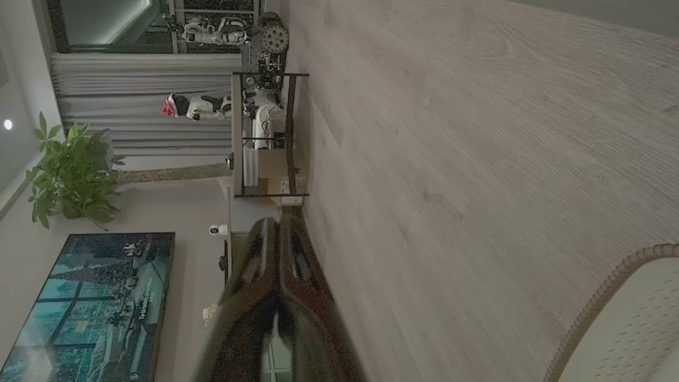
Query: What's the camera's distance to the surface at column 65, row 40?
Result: 3.40 m.
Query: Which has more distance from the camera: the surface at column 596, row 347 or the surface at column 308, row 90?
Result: The surface at column 308, row 90.
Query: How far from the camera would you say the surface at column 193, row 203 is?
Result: 3.04 m.
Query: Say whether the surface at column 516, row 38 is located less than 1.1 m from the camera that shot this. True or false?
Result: True.
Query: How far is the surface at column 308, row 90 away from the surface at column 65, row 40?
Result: 2.65 m.
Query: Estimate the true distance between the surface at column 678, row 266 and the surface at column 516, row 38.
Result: 0.47 m.
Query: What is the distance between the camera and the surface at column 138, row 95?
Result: 3.46 m.
